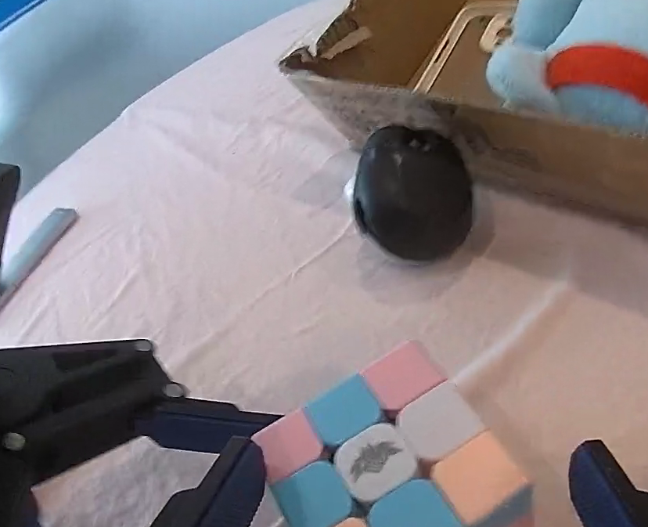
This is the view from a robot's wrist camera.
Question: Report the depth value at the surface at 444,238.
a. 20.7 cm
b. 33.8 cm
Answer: a. 20.7 cm

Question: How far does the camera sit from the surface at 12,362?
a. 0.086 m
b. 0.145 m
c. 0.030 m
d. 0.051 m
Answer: b. 0.145 m

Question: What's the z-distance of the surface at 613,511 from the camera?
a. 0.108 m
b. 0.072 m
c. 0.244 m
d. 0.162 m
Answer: b. 0.072 m

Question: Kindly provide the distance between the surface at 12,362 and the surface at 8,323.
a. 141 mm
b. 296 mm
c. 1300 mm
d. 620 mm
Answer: b. 296 mm

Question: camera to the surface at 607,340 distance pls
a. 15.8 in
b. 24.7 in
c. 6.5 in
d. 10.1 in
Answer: c. 6.5 in

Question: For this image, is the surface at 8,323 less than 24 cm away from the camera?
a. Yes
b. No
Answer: b. No

